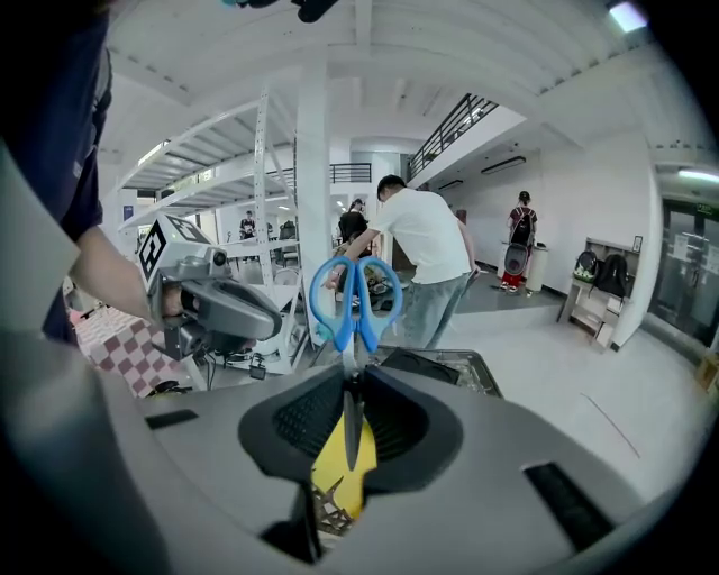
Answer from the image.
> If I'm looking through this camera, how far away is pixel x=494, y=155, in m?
approximately 2.442 meters
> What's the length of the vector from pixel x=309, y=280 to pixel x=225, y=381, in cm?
approximately 110.6 centimeters
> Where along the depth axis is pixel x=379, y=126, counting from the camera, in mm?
approximately 4838 millimeters
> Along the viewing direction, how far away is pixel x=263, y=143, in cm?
approximately 65.3 centimeters
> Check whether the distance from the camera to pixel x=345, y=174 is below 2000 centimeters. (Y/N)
Y
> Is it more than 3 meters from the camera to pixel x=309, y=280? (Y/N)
N
